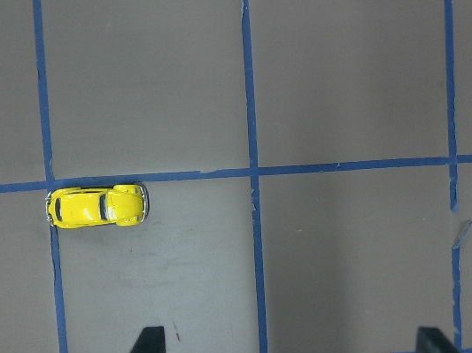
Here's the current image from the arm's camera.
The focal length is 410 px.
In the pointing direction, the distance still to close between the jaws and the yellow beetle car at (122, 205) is 0.30m.
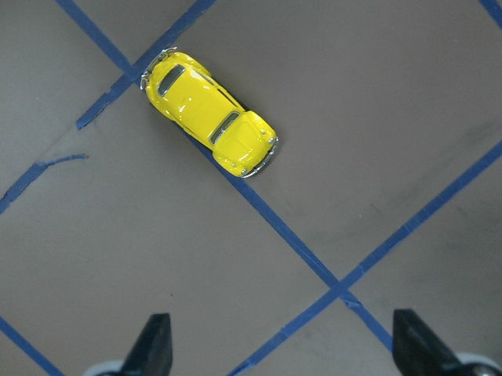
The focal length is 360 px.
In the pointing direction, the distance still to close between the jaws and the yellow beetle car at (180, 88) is 0.11m.
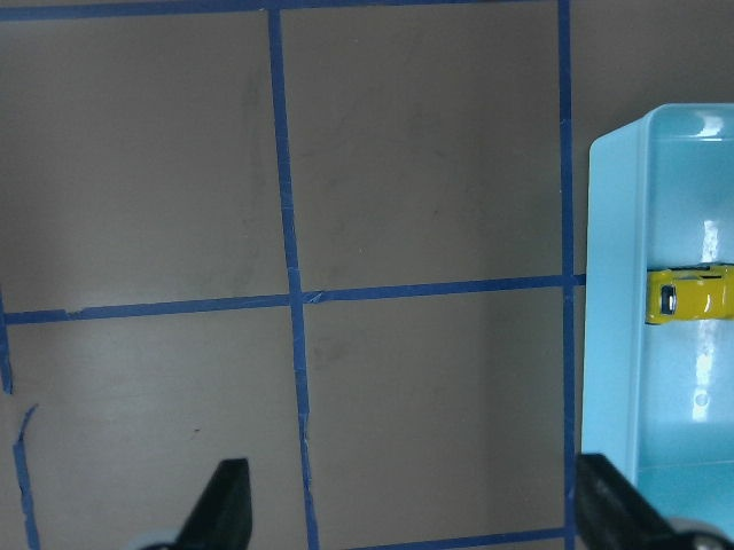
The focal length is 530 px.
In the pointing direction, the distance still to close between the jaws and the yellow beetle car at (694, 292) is 0.28m.
